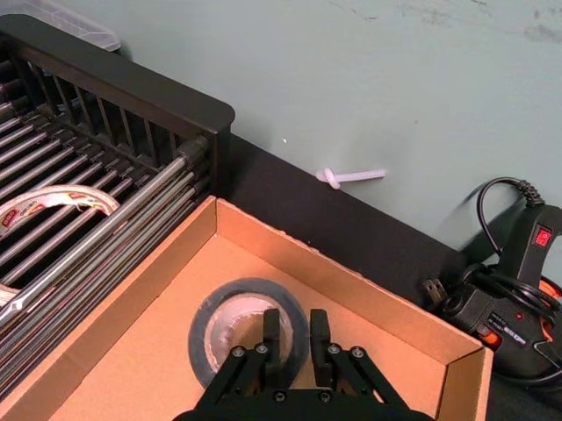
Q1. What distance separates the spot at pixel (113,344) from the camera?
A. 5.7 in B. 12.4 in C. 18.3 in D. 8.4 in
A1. D

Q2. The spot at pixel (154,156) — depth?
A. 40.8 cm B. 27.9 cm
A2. B

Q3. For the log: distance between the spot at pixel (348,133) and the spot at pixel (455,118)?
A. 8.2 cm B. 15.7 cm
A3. A

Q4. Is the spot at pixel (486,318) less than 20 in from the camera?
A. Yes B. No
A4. A

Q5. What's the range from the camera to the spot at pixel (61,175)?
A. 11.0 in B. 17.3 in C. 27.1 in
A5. A

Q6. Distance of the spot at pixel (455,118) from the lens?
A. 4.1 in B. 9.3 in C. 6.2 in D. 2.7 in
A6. B

